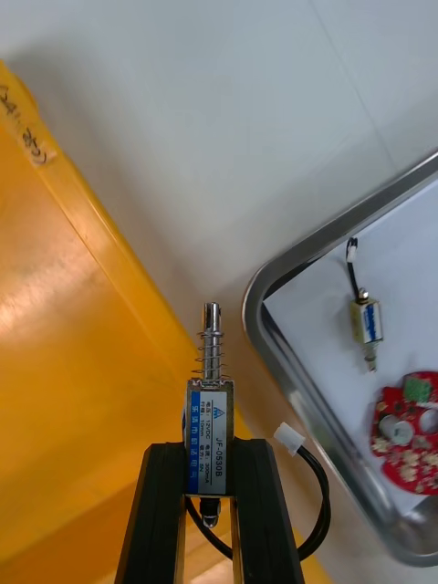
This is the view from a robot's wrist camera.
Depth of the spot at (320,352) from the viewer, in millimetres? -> About 257 mm.
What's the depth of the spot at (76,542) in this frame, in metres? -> Estimated at 0.249 m.
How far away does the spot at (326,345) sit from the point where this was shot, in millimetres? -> The camera is 257 mm from the spot at (326,345).
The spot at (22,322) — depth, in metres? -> It's about 0.241 m away.
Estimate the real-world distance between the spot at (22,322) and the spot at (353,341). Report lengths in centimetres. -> Looks like 23.2 cm.
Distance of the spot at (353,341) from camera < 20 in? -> yes
